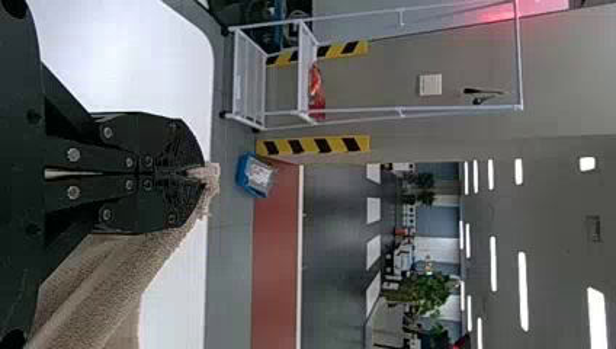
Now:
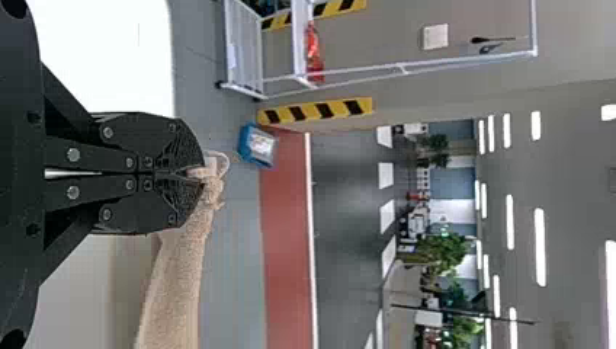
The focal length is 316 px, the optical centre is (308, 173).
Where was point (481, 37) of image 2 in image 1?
[473, 88]
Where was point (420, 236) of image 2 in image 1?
[405, 273]
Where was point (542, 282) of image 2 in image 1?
[525, 327]
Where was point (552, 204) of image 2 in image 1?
[536, 248]
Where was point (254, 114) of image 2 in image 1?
[254, 144]
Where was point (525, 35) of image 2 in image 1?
[513, 90]
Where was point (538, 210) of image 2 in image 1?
[521, 253]
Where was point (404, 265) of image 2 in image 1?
[388, 303]
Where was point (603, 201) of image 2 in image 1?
[583, 248]
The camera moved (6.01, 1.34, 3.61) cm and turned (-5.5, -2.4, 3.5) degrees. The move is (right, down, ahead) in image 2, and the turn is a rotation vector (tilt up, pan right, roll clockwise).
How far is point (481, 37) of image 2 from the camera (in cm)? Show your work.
In image 1: (473, 88)
Lens distortion: small
Corrected for the turn = (473, 88) rotated by (5.5, 2.4, -3.5) degrees = (489, 41)
Parallax in x = 489 − 481 = 8 px, too small to triangulate
Estimated depth ≈ 157.5 cm
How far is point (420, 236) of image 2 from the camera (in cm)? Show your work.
In image 1: (405, 273)
Lens distortion: small
Corrected for the turn = (405, 273) rotated by (5.5, 2.4, -3.5) degrees = (422, 235)
Parallax in x = 422 − 420 = 2 px, too small to triangulate
Estimated depth ≈ 889.7 cm
